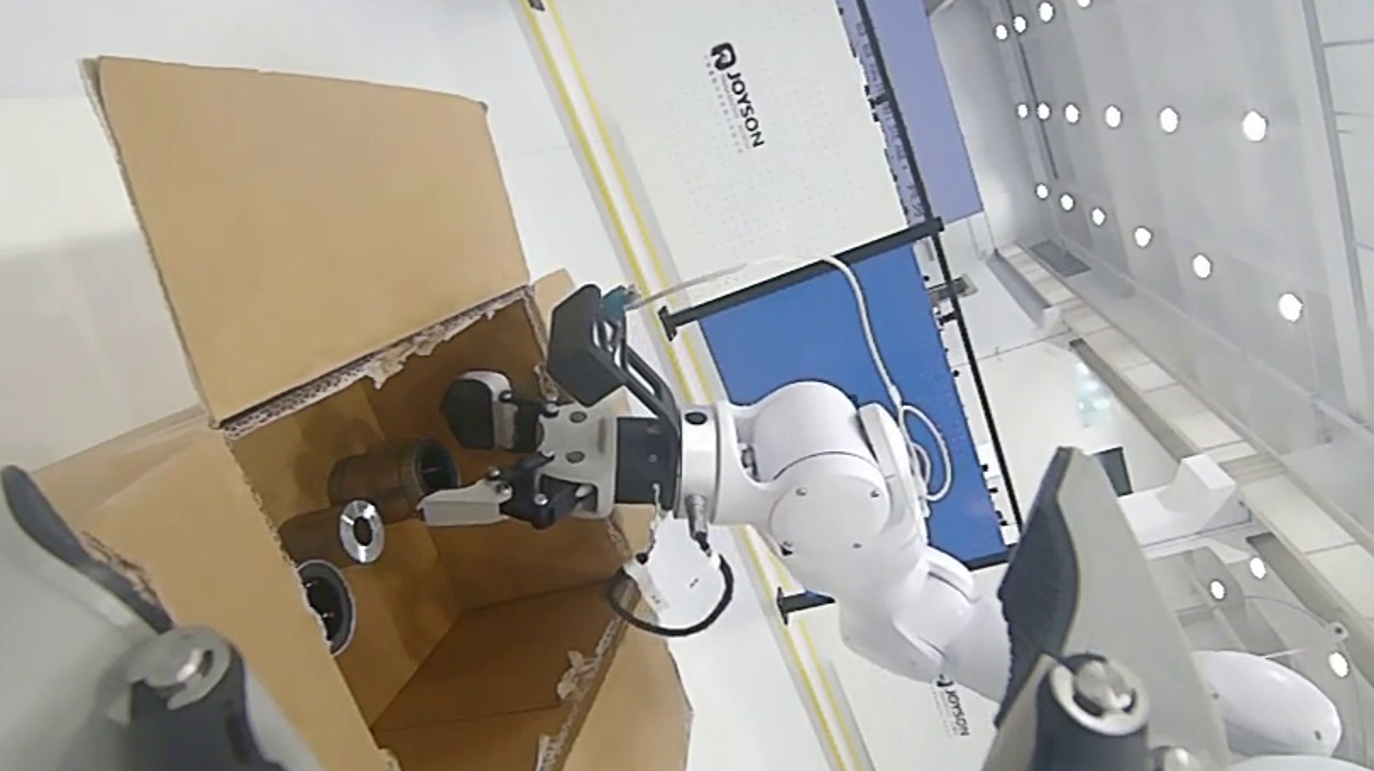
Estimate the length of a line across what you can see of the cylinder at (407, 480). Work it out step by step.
Real span: about 8.6 cm
Edges: (329, 499), (456, 469)
Apparent span = sqrt((456 - 329)^2 + (499 - 469)^2) = 130 px
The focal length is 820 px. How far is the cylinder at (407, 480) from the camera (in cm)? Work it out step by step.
Distance from the camera = focal length * real span / apparent span = 820 * 8.6 / 130 = 54.2 cm
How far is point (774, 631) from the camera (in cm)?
370.5
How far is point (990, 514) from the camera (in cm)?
337.7
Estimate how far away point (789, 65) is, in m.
2.743
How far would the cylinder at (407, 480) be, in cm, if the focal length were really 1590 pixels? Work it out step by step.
Distance from the camera = focal length * real span / apparent span = 1590 * 8.6 / 130 = 105.2 cm
